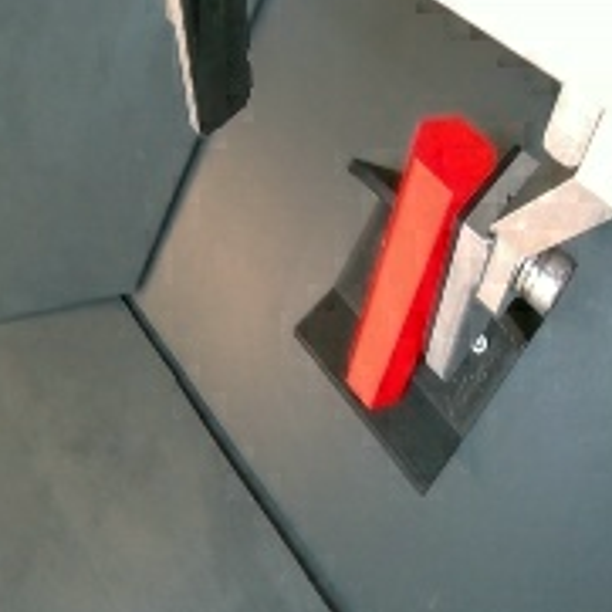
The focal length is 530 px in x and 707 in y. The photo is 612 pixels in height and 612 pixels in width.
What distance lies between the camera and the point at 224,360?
0.45 metres

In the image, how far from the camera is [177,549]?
415 millimetres

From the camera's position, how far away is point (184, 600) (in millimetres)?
401

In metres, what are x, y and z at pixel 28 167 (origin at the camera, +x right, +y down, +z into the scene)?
(-0.230, -0.086, 0.432)

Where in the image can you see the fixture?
(458, 387)

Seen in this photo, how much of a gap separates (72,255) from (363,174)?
0.967ft

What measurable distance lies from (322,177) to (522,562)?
240mm

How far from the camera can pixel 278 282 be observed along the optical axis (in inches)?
16.40

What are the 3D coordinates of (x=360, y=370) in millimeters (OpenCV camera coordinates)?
(34, 31, 335)

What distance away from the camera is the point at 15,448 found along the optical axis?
17.40 inches

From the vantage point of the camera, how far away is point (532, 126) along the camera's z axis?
32.1 cm

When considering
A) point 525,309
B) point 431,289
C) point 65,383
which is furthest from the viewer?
point 65,383

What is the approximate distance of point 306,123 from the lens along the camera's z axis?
39.5cm

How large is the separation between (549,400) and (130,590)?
0.32 m

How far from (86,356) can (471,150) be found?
1.223 feet

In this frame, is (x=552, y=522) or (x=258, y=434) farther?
(x=258, y=434)

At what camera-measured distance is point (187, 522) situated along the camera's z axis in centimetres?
42.3

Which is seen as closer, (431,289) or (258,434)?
(431,289)
